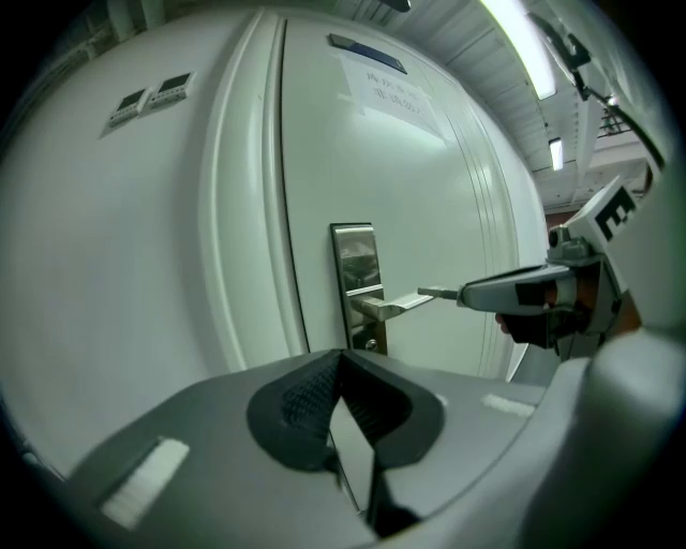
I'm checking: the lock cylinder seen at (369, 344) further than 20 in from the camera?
No

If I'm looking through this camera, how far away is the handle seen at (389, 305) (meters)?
0.192 m

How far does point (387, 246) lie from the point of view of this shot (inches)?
10.2 in

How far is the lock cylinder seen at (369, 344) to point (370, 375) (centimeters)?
17.3 cm

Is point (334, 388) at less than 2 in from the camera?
No

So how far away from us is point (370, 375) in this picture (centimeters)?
7.5 cm

